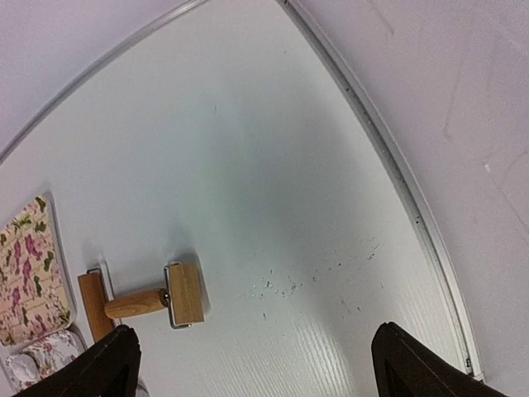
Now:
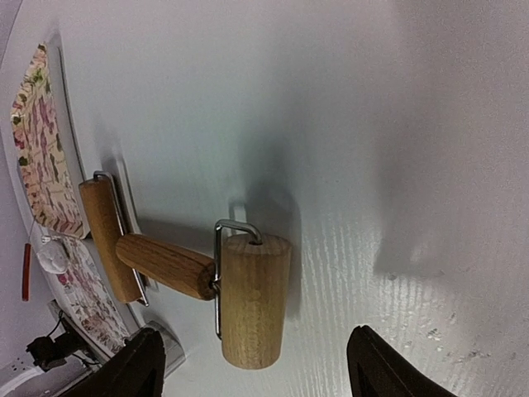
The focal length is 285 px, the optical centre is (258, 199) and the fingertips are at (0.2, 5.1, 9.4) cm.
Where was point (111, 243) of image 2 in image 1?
[98, 309]
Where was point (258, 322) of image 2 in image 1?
[188, 294]
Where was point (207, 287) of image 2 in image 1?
[163, 298]
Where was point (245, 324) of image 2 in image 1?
[183, 296]
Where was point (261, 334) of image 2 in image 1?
[191, 300]
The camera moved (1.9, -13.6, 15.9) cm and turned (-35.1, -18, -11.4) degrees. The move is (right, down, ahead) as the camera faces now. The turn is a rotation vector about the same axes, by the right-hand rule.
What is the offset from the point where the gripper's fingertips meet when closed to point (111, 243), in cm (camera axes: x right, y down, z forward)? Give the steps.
Same point in image 1: (98, 309)
Lens distortion: too large to triangulate
Depth by eye ≈ 19.5 cm
Right of the camera ≈ -11.2 cm
Down from the camera ≈ 3.4 cm
From the fingertips = (right, down, depth) - fingertips = (-11.2, 3.4, 19.5) - (0.2, 5.1, 9.4) = (-11.4, -1.7, 10.1) cm
Between the fingers? no
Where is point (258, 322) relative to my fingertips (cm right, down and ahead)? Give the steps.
Same point in image 1: (188, 294)
Lens distortion: small
Without the rotation = (188, 294) rotated by (35.1, 18, 11.4) degrees = (282, 107)
Parallax in y = 107 - 322 = -215 px
Pixels from centre = 107 - 199 = -92 px
Depth = (focal length · move down - pixels from centre · move ahead) / parallax = (285 · (-13.6) - (-92) · 15.9) / (-215) = (-3876 - (-1462.8)) / (-215) = -2413.2 / (-215) = 11.2 cm
Right of the camera ≈ 0.0 cm
Down from the camera ≈ 5.2 cm
From the fingertips = (right, down, depth) - fingertips = (0.0, 5.2, 11.2) - (0.2, 5.1, 9.4) = (-0.2, 0.1, 1.8) cm
Between the fingers? no
